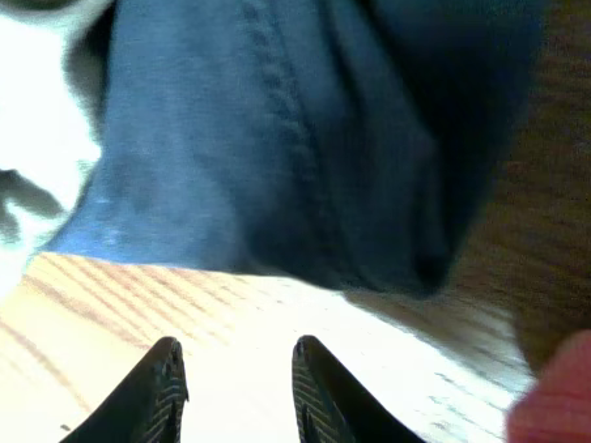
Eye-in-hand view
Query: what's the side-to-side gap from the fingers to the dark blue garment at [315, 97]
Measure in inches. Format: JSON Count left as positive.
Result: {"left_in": -0.5}
